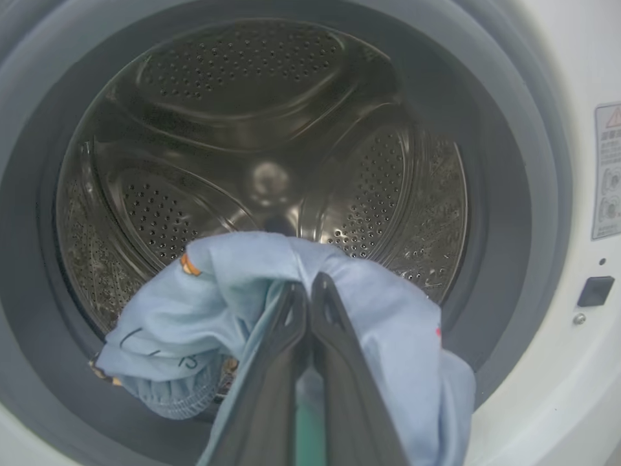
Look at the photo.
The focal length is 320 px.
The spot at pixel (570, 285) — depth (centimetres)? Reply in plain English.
Relative to the camera, the spot at pixel (570, 285) sits at a depth of 18.2 centimetres.
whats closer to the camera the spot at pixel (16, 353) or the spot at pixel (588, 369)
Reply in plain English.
Of the spot at pixel (16, 353) and the spot at pixel (588, 369), the lower depth value goes to the spot at pixel (16, 353).
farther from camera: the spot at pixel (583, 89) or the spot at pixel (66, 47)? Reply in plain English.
Of the two, the spot at pixel (583, 89) and the spot at pixel (66, 47), the farther is the spot at pixel (583, 89).
